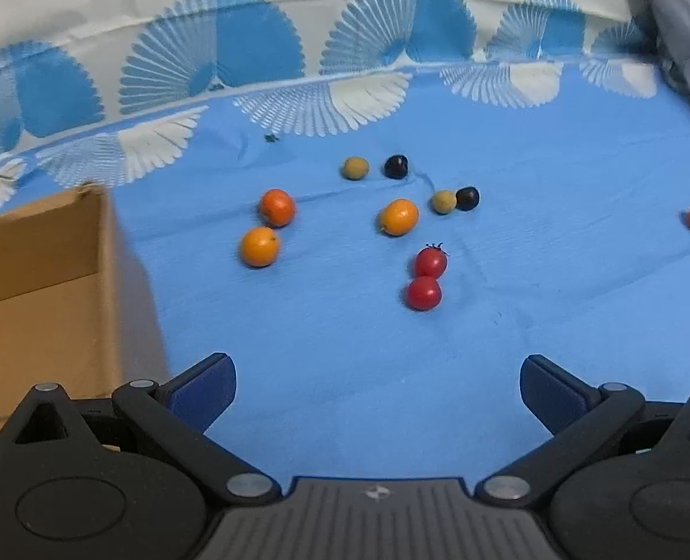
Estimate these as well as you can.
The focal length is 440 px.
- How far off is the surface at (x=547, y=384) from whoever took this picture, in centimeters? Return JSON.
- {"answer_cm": 11.2}
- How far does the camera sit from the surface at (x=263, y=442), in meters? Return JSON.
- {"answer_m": 0.332}
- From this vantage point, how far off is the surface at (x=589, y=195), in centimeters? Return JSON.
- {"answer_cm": 48.8}
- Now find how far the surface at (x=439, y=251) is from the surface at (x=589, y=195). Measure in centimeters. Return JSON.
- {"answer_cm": 24.7}
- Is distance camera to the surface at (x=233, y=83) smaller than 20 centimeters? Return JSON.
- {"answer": false}
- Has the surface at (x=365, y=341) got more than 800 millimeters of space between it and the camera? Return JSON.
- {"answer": false}
